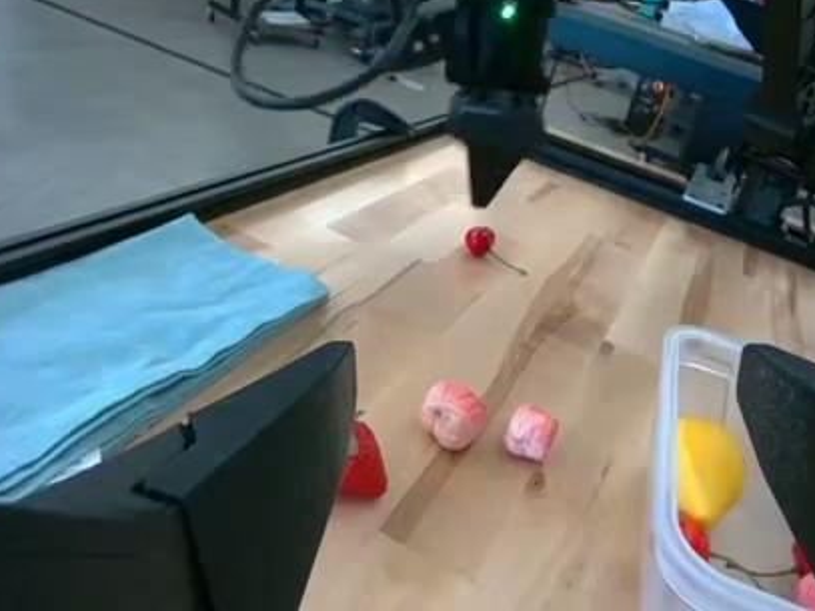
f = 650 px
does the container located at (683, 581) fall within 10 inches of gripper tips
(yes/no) Yes.
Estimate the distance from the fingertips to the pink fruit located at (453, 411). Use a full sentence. The distance separating the pink fruit located at (453, 411) from the fingertips is 21 centimeters.
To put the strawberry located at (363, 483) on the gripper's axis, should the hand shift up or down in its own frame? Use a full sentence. For pointing at the strawberry located at (363, 483), the required vertical shift in gripper coordinates is down.
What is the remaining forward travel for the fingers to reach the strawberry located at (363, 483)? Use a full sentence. The fingertips would draw level with the strawberry located at (363, 483) after a forward move of 13 centimeters.
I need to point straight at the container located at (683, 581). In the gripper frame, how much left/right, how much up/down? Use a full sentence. In the gripper's own frame, pointing the fingers straight at the container located at (683, 581) calls for a shift of 5 centimeters to the right and 12 centimeters down.
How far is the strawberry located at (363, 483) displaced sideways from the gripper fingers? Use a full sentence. The horizontal offset in the image from the tool tip to the strawberry located at (363, 483) is 7 centimeters to the left.
